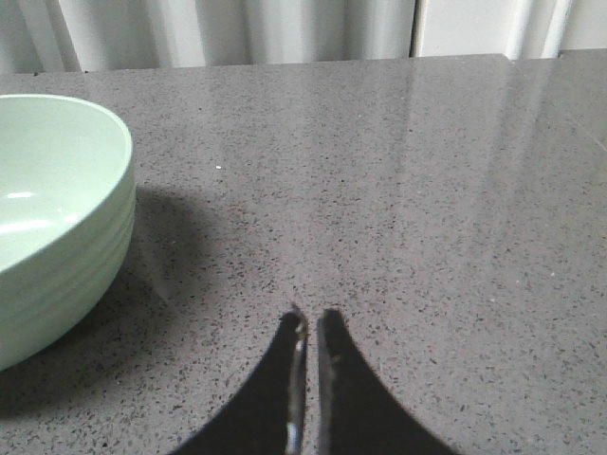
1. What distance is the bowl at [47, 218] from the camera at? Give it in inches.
Along the camera's viewing axis, the bowl at [47, 218] is 12.9 in out.
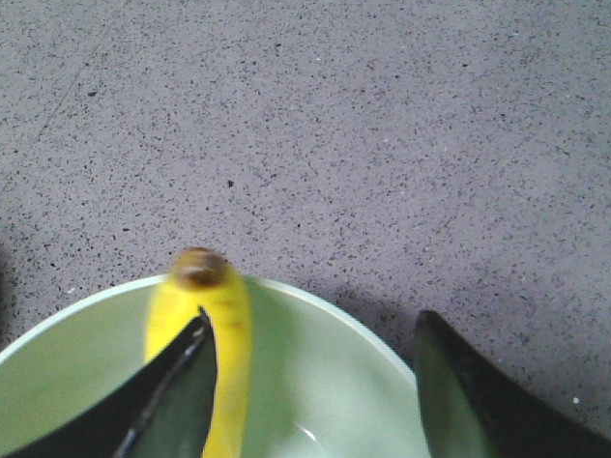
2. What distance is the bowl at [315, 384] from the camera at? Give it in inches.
Along the camera's viewing axis, the bowl at [315, 384] is 8.5 in out.
